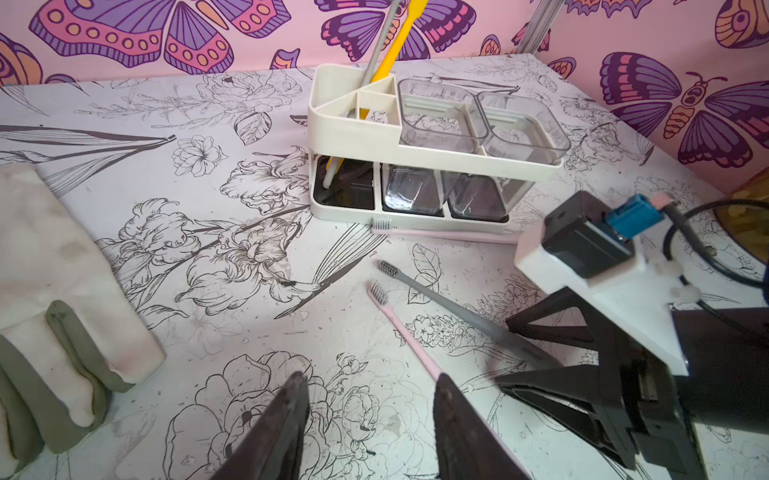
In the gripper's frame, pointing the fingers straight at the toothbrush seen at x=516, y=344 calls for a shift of 5.1 in to the right and 4.0 in down.
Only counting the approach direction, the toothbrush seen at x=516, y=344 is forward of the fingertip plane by 4.4 in.
